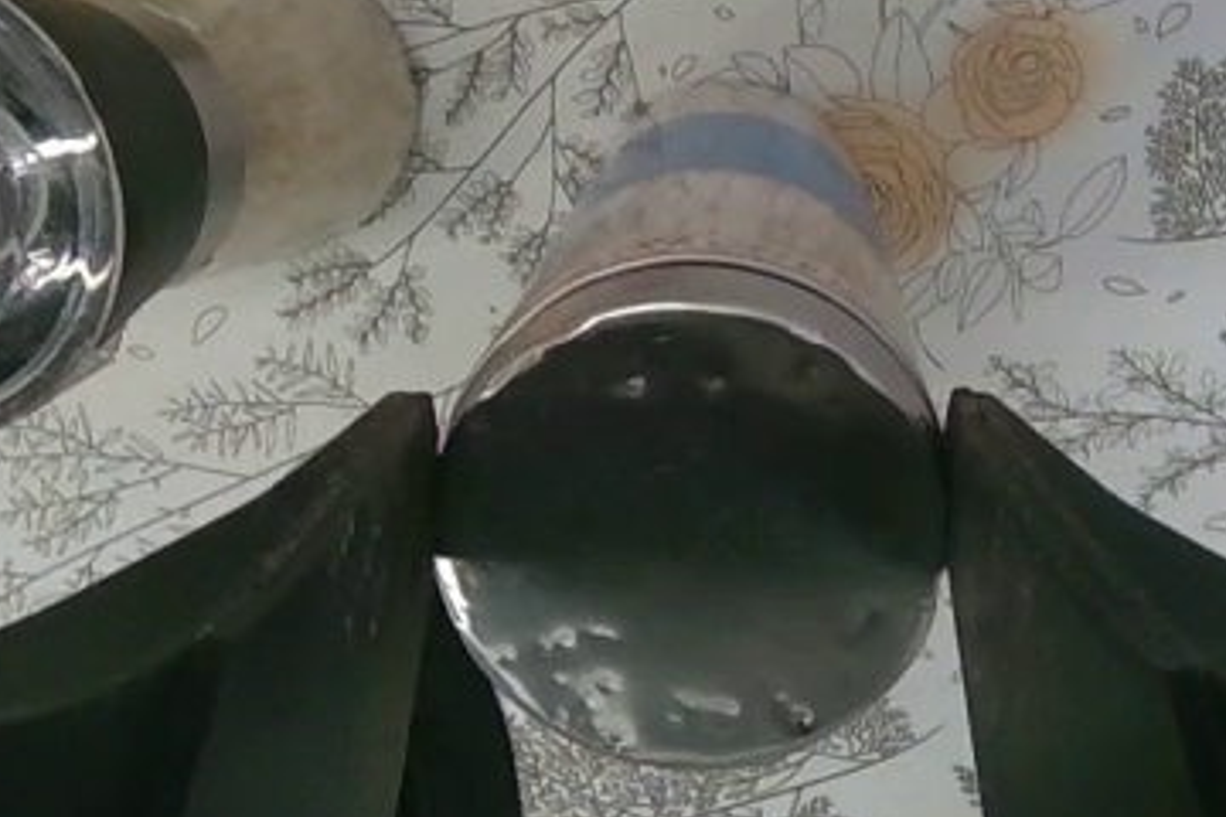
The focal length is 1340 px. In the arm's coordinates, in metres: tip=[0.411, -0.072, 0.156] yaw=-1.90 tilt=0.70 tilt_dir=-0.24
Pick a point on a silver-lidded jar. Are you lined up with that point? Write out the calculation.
Silver-lidded jar: at (689, 539)
Spot straight below the gripper: (697, 421)
Gap right in the image ≈ 0.000 m
Gap up in the image ≈ -0.009 m
Image right, in the arm's axes = (cos(yaw), sin(yaw)) = (cos(-1.90), sin(-1.90)) = (-0.323, -0.946)
Image up, in the arm's axes = (-sin(yaw), cos(yaw)) = (0.946, -0.323)
Move = gap right * image right + gap up * image up = 0.000 * (-0.323, -0.946) + (-0.009) * (0.946, -0.323) = (-0.009, 0.003) m
Target = tip + move = (0.411, -0.072) + (-0.009, 0.003) = (0.402, -0.069) m
Distance to move = sqrt((-0.009)^2 + 0.003^2) = 0.009 m
Lined up (within 0.02 m)? 0.009 < 0.02, so yes
